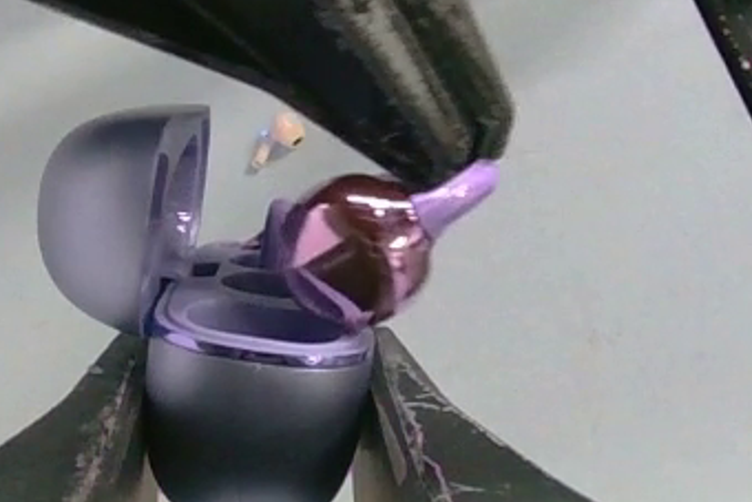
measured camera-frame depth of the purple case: 10.9 cm
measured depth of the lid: 11.2 cm
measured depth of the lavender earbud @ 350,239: 10.9 cm
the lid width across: 2.0 cm
